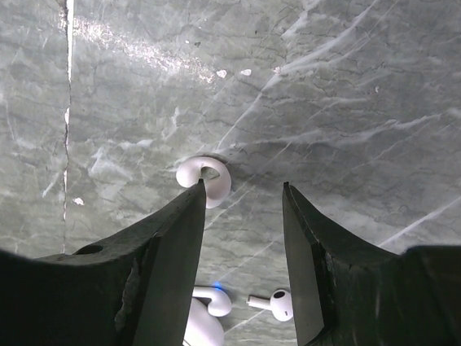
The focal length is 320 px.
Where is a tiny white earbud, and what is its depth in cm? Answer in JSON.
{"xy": [278, 304], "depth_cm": 20.0}
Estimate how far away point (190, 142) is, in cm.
16.0
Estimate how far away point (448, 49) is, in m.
0.12
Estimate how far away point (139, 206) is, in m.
0.19
